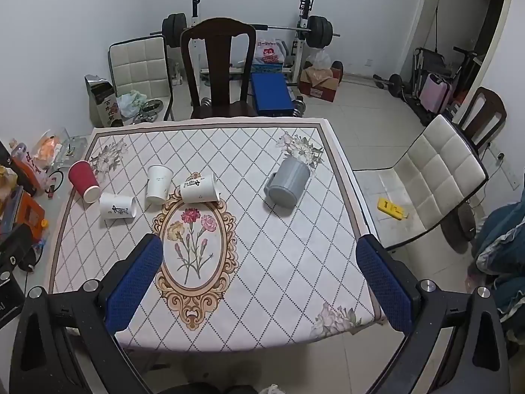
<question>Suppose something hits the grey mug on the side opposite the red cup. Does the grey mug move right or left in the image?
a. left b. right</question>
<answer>a</answer>
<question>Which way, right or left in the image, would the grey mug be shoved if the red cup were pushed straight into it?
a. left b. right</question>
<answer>b</answer>
